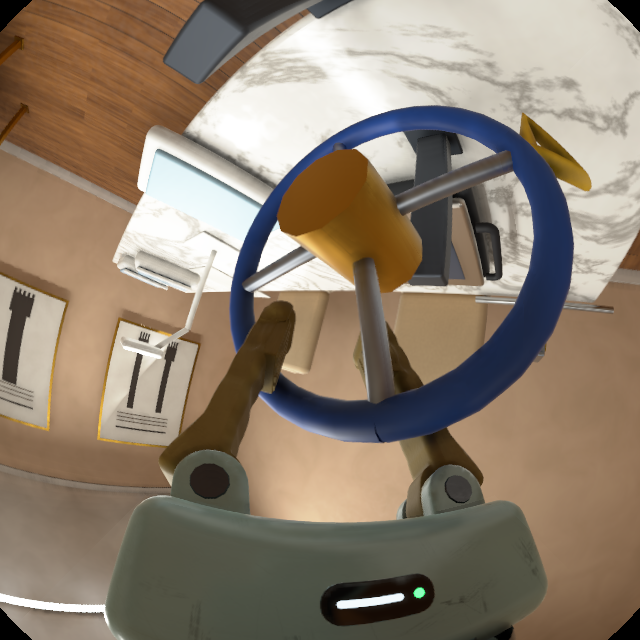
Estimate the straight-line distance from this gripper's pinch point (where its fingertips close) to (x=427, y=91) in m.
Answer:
0.265

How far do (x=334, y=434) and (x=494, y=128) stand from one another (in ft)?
0.484

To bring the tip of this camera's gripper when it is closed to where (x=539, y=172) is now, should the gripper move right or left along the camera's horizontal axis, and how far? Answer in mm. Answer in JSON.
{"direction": "right", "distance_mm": 78}

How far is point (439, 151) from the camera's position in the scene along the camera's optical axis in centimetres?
21.1

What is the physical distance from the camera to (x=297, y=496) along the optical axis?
6.645 ft

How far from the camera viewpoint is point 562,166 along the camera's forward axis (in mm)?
56

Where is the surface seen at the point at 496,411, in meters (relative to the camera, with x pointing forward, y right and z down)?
(1.330, 1.136, 0.589)

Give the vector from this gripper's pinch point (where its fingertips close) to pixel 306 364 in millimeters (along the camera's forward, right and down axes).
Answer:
(1485, -88, 273)

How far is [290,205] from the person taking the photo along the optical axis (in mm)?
106

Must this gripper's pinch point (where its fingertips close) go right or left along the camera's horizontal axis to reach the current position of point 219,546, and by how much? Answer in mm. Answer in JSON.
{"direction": "left", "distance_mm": 18}

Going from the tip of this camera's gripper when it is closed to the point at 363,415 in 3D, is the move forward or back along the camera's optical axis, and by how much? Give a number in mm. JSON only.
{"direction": "back", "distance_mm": 55}

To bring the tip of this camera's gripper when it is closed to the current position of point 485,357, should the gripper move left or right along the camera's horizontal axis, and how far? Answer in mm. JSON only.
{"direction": "right", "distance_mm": 44}

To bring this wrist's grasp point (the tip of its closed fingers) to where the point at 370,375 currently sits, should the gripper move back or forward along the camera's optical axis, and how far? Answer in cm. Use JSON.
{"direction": "back", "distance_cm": 4.8}

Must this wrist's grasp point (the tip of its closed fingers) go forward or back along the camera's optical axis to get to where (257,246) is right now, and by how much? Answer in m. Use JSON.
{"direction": "forward", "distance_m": 0.036}

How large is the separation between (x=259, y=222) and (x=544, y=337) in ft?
0.573

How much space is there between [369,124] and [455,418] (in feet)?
0.555

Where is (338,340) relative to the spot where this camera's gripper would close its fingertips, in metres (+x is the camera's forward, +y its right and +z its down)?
(2.168, 0.162, 0.175)

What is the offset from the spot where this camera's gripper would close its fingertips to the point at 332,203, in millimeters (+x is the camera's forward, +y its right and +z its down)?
(-47, 2, -50)

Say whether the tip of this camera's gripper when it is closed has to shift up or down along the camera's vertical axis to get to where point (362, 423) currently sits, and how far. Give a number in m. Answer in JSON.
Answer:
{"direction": "down", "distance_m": 0.026}

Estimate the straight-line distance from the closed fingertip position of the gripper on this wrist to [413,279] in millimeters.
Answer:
108
